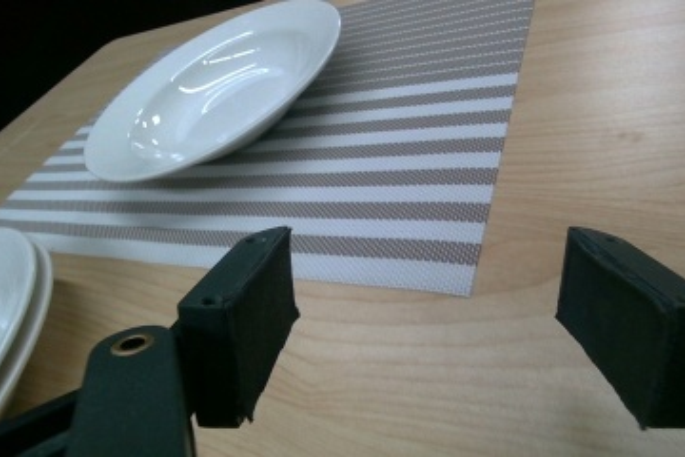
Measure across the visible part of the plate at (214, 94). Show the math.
Physical size: about 19.8 cm
Edge pixels: (86, 167), (339, 22)
Size in pixels = sqrt((339 - 86)^2 + (167 - 22)^2) = 292 px
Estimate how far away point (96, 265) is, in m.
0.27
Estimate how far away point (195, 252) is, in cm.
24.2
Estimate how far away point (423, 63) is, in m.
0.29
